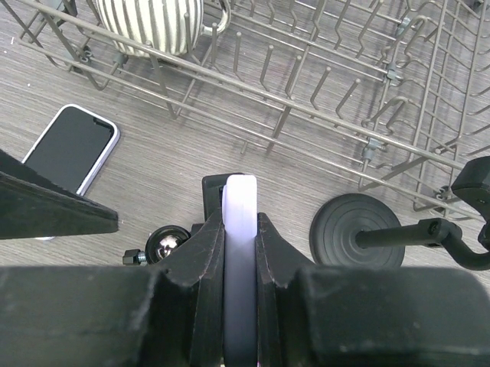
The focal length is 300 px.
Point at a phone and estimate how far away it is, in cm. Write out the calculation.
Position in the image: (72, 149)
Opposite edges: (46, 129), (102, 165)
Apparent span = √((102 − 46)² + (165 − 129)²) = 67 px
Actual span ≈ 7.9 cm
Depth = focal length × actual span ÷ apparent span = 300 × 7.9 ÷ 67 = 35.4 cm
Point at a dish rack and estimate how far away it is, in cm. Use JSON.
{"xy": [366, 91], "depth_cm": 40.2}
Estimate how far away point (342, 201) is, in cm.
34.9
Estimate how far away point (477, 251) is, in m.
0.366
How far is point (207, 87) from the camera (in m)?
0.383
